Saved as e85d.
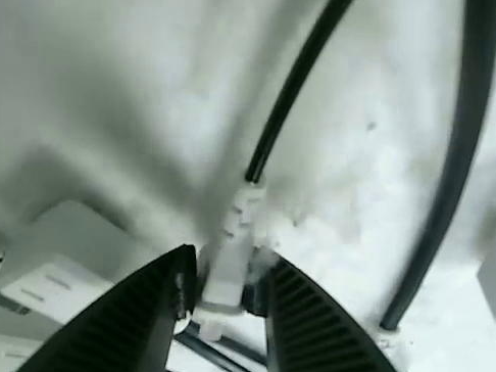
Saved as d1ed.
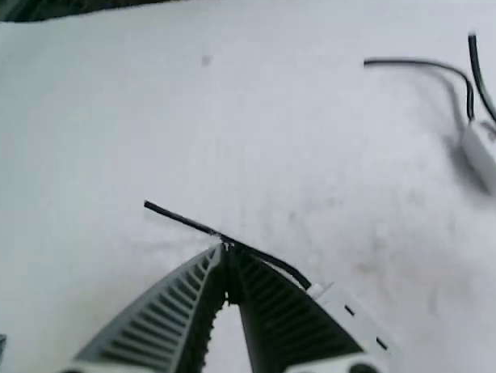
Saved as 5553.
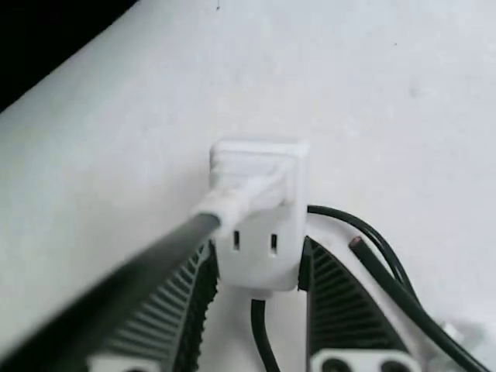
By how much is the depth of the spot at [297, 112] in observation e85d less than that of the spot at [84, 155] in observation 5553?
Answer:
10.9 centimetres
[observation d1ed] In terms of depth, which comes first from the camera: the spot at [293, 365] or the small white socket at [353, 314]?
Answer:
the spot at [293, 365]
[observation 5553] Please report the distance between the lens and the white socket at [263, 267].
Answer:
about 11.3 centimetres
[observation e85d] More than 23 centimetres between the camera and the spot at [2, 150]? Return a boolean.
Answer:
false
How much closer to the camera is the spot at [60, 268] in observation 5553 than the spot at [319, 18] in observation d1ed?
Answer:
17.6 centimetres
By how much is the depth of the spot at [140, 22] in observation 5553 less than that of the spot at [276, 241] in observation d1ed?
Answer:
4.3 centimetres
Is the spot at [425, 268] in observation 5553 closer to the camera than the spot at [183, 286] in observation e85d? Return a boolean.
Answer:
false
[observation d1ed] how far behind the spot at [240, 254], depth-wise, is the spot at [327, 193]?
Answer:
about 14.4 centimetres
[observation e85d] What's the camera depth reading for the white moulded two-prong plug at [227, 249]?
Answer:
about 11.0 centimetres
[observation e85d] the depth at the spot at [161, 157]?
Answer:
about 11.0 centimetres
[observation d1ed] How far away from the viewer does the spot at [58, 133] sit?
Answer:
about 36.6 centimetres
